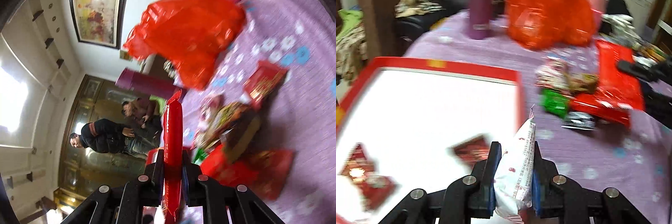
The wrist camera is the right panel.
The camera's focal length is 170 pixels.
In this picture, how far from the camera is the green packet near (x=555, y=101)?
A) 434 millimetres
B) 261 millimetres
B
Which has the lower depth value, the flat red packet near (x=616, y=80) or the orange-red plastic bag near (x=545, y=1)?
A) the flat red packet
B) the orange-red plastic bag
A
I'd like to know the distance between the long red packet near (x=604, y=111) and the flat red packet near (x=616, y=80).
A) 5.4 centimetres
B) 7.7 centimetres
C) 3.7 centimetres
B
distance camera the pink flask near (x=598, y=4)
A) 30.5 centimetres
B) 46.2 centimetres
B
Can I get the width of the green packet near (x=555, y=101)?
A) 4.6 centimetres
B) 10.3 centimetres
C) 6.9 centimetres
A
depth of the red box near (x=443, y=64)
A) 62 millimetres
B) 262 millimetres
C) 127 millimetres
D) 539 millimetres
B
